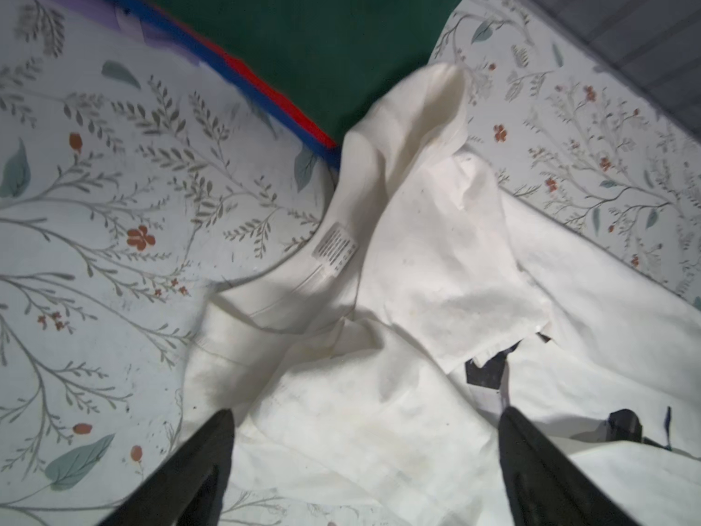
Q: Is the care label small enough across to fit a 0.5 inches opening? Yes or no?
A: no
